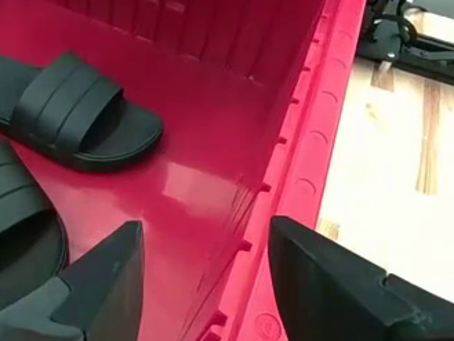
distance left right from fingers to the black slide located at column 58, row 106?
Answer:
I'd say 110 mm to the left.
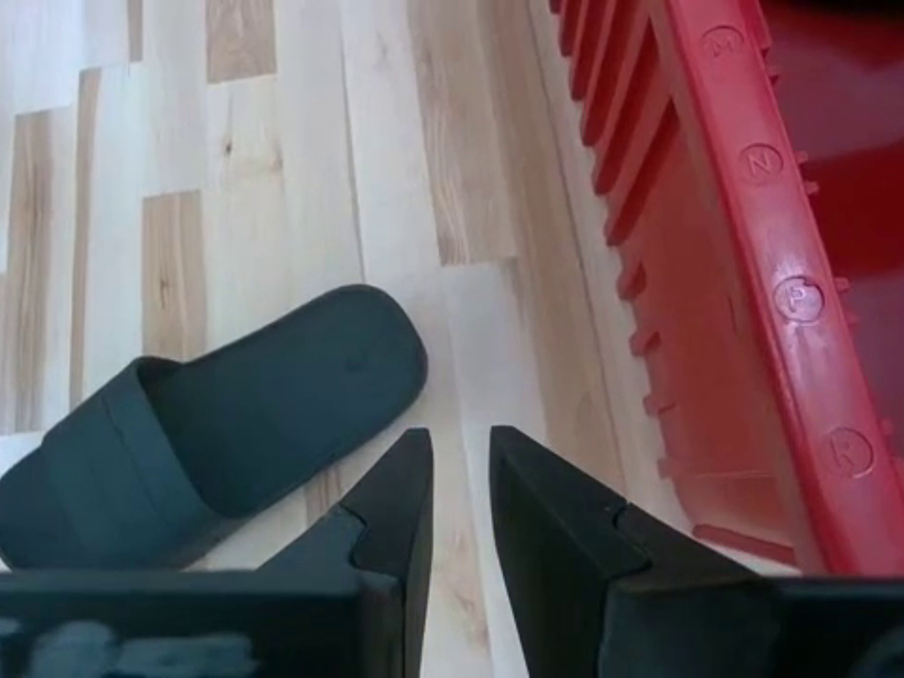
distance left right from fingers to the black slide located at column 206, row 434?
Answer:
I'd say 108 mm to the left.
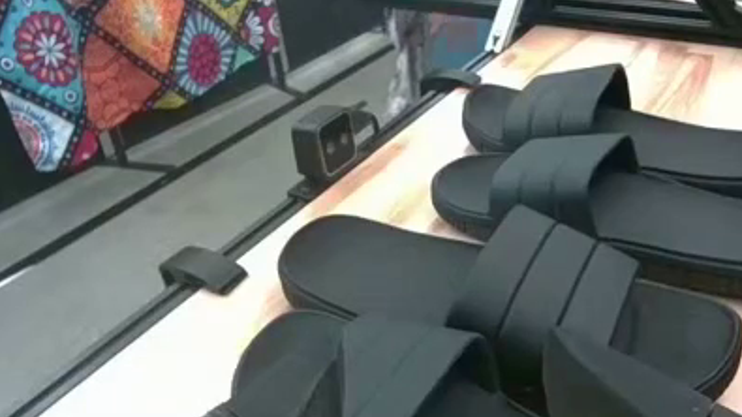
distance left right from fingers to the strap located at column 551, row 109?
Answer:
I'd say 109 mm to the right.
